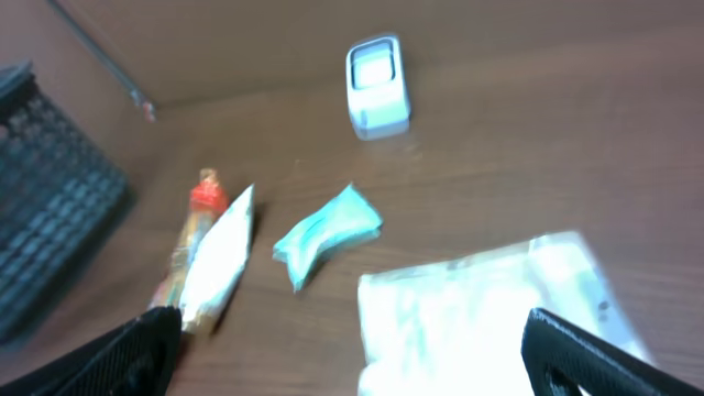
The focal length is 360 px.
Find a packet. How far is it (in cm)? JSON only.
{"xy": [343, 224], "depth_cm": 44.6}
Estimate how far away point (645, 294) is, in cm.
30.9
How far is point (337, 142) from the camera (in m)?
0.603
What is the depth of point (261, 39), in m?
0.718
